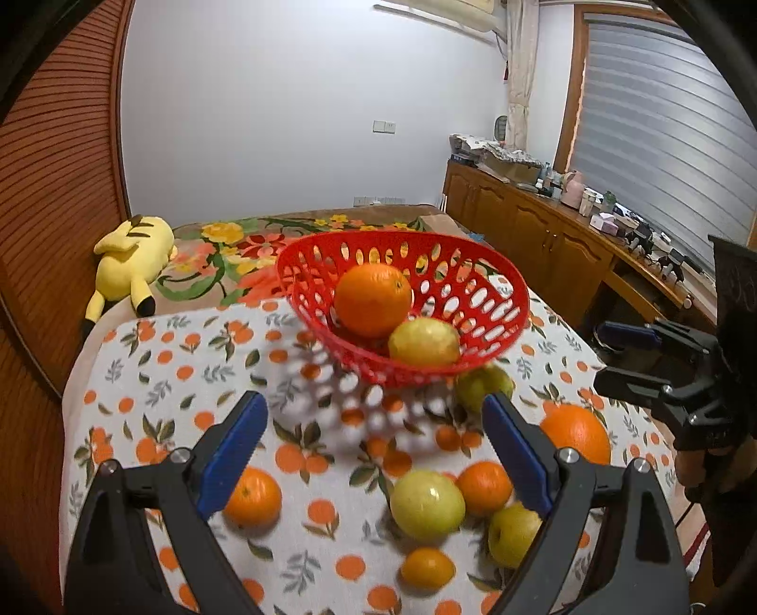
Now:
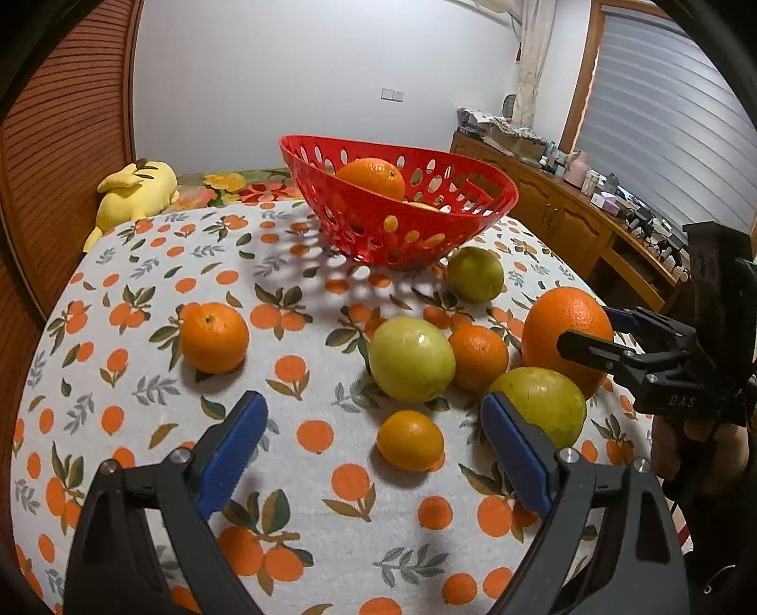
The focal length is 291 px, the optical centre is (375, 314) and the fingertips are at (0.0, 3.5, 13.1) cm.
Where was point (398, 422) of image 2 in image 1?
[418, 560]
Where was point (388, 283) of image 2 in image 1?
[401, 405]
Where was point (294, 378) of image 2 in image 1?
[326, 521]
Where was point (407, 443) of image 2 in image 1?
[425, 577]
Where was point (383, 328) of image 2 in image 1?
[401, 486]
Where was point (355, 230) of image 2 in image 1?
[366, 361]
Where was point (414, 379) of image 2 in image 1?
[429, 531]
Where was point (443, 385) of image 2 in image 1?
[454, 527]
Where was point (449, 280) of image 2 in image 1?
[459, 392]
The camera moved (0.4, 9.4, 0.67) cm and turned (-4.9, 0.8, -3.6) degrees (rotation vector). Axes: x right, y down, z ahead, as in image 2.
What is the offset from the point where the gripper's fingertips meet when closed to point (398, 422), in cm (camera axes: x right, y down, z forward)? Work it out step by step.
Match in image 1: (418, 560)
Lens distortion: too large to triangulate
Depth ≈ 14.1 cm
Right of the camera ≈ 1.2 cm
Down from the camera ≈ 5.5 cm
From the fingertips = (right, down, depth) - fingertips = (1.2, 5.5, 14.1) - (0.0, 3.5, 13.1) = (1.2, 2.0, 1.0) cm
Is that point where the fingertips would close? no
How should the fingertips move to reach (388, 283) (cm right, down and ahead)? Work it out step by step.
Match in image 1: (401, 405)
Lens distortion: small
Corrected for the turn = (401, 405) rotated by (4.9, -0.8, 3.6) degrees = (392, 380)
Shift in y = 380 - 283 = 97 px
Pixels from centre = 380 - 314 = 66 px
Depth = (focal length * move down - pixels from centre * move ahead) / shift = (291 * 9.4 - 66 * 0.67) / 97 = (2735.4 - 44.22) / 97 = 2691.18 / 97 = 27.7 cm
Right of the camera = (x - centre x) * depth / focal length = (388 - 375) * 27.7 / 291 = 1.2 cm
Down from the camera = (y - centre y) * depth / focal length = (283 - 314) * 27.7 / 291 = -3.0 cm
From the fingertips = (right, down, depth) - fingertips = (1.2, -3.0, 27.7) - (0.0, 3.5, 13.1) = (1.2, -6.5, 14.6) cm
Is that point where the fingertips would close? no
